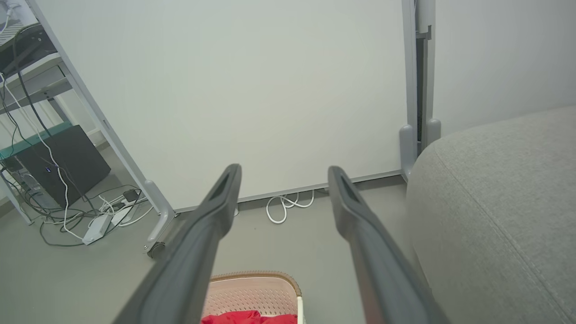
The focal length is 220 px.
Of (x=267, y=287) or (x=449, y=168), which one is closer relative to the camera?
(x=449, y=168)

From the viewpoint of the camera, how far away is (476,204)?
26.6 centimetres

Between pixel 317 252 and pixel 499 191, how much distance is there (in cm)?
50.6

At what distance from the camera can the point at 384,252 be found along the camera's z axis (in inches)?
2.49

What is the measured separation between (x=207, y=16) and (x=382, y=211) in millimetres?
778

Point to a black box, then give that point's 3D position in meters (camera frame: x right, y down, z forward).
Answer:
(67,162), at (-1.629, 0.018, 1.567)

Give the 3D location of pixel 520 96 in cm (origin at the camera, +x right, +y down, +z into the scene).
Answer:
(68.2, -18.7, 60.3)

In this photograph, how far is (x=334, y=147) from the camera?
735 mm

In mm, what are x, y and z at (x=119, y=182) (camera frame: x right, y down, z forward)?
(-1293, 175, 1662)

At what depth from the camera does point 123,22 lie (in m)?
0.589

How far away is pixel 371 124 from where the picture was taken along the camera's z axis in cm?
68.4

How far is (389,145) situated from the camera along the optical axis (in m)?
0.715

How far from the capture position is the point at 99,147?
228.1cm

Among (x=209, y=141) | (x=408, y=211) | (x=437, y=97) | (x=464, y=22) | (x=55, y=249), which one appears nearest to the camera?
(x=408, y=211)

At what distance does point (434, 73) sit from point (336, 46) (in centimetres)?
28.2

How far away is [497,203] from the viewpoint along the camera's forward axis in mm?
247

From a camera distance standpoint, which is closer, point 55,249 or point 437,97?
point 437,97

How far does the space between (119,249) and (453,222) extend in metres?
1.207
